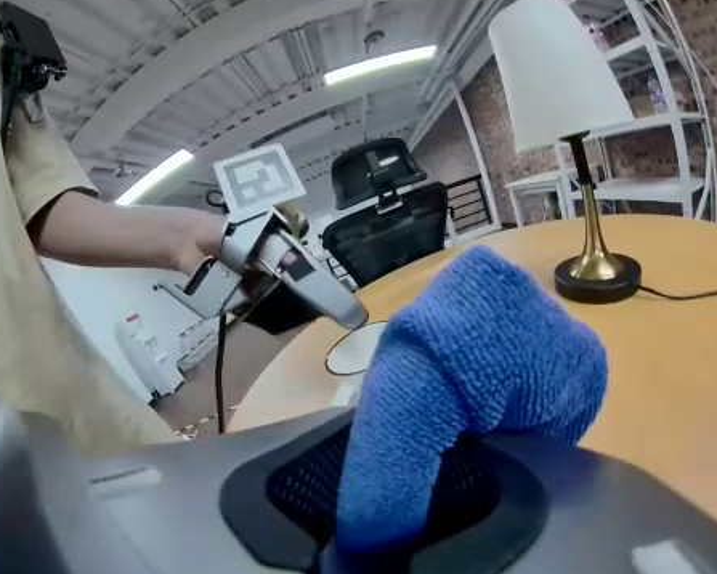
what depth is point (491, 392) at
Answer in a sentence.
Answer: The camera is separated from point (491, 392) by 6.3 centimetres.
Where along the depth axis is the cloth at pixel (478, 359), counting from the camera? Answer in a sentence.
Answer: Along the camera's viewing axis, the cloth at pixel (478, 359) is 6.4 centimetres out.
For point (384, 186) and point (549, 382), how much farther from the camera is the first? Answer in a sentence.
Answer: The distance from the camera to point (384, 186) minus the distance to point (549, 382) comes out to 70.7 centimetres.
Depth estimate for point (193, 422), please. Answer in a sentence.
Answer: From the viewpoint of this photo, point (193, 422) is 182.1 centimetres away.
How far is point (448, 382) from where the picture was taken? Answer in a sentence.
Answer: Seen from the camera, point (448, 382) lies at a depth of 6.6 centimetres.
